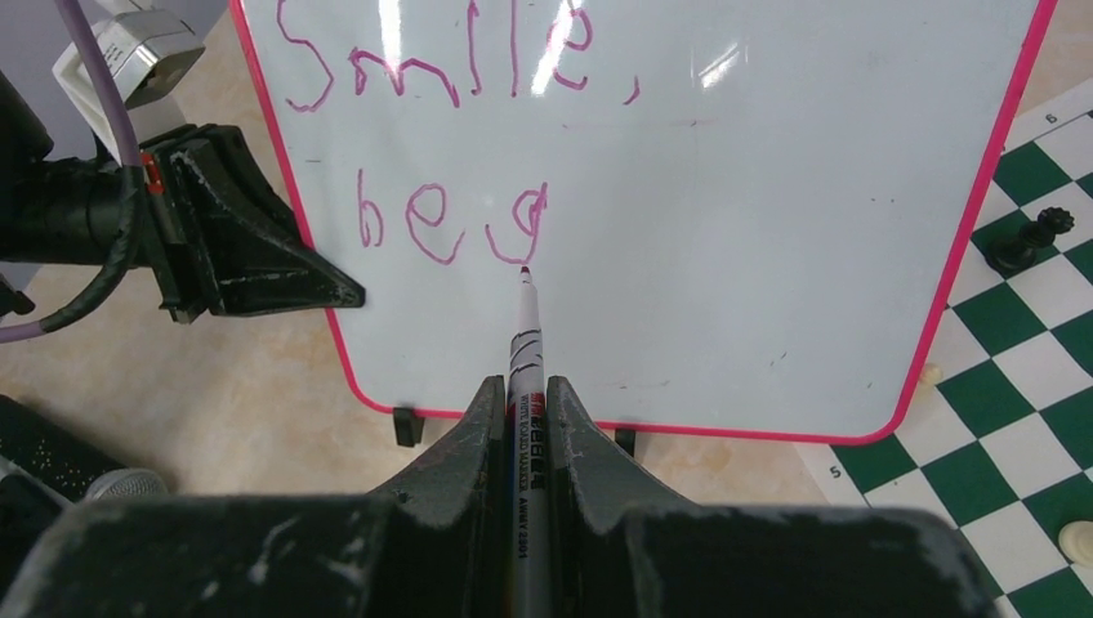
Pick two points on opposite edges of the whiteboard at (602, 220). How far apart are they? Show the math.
Physical span: about 34.2 cm
Edges: (300, 220), (972, 220)
Span in pixels = 972 - 300 = 672 px
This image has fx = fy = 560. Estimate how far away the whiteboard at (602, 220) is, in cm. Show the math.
Distance = focal length * physical span / span in pixels = 560 * 34.2 / 672 = 28.5 cm
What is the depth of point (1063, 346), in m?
0.332
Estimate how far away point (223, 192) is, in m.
0.293
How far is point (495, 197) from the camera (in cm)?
29.3
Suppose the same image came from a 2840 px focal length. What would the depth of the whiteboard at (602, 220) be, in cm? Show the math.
Distance = focal length * physical span / span in pixels = 2840 * 34.2 / 672 = 144.5 cm
